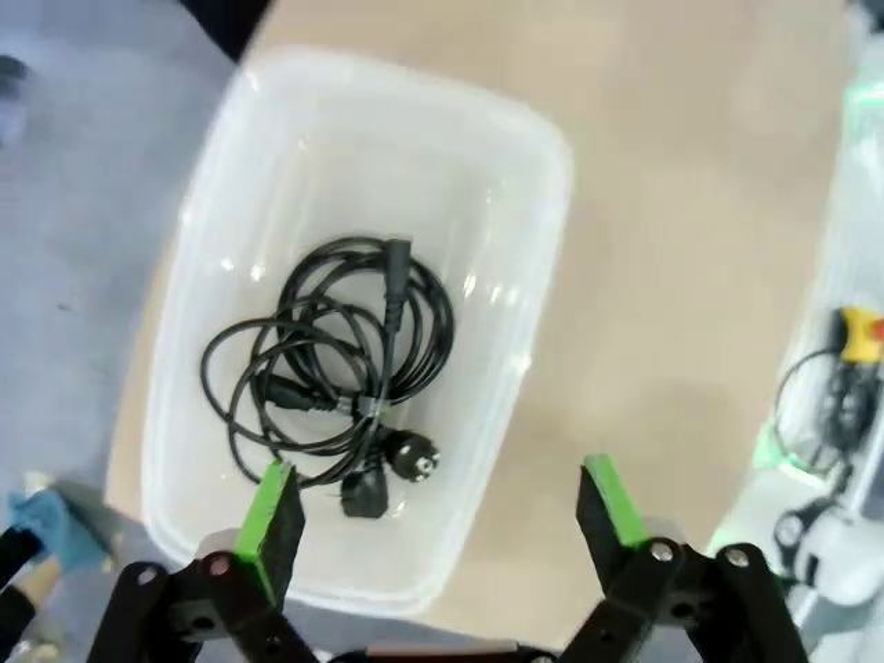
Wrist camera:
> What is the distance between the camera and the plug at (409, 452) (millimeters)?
357 mm, roughly.
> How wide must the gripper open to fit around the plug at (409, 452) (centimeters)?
I'd say 4.5 cm.
